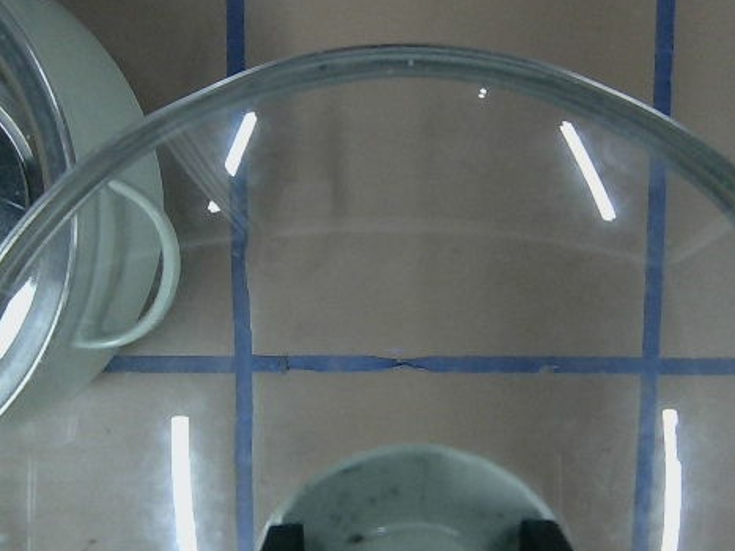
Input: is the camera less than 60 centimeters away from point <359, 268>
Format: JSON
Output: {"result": true}
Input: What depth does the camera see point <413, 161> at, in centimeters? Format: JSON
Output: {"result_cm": 40.4}
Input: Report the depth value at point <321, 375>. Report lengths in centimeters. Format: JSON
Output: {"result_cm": 42.7}
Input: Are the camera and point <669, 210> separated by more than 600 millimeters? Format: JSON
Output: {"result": false}
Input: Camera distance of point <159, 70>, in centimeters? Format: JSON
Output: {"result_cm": 41.0}
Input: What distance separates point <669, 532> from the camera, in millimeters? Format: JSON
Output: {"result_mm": 437}
